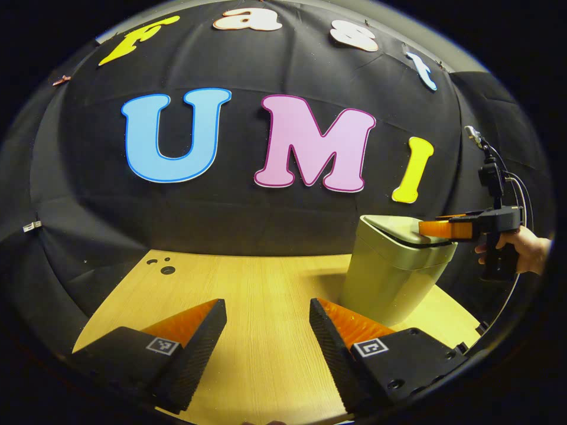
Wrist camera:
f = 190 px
Tell me the distance from the camera to the wooden desktop at (253, 295).
=> 482 millimetres.
Please compare the pale green garbage bin at (392, 277) and the point at (117, 218) and say which is nearer to the camera.
=> The pale green garbage bin at (392, 277).
Say the depth of the point at (411, 298).
=> 308 millimetres.
How far does the point at (196, 186) sit from the wooden desktop at (253, 295)?
=> 392 millimetres.
Where along the depth axis is the point at (156, 148), counting from the camera?
=> 410 millimetres.
